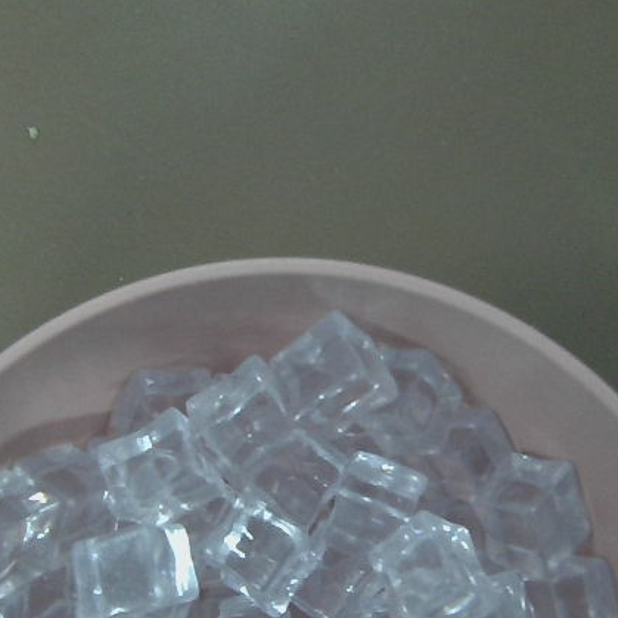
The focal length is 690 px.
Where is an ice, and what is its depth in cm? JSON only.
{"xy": [133, 571], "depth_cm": 17.8}
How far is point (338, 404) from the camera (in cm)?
18.1
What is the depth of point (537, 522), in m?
0.182
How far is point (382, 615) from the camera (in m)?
0.186
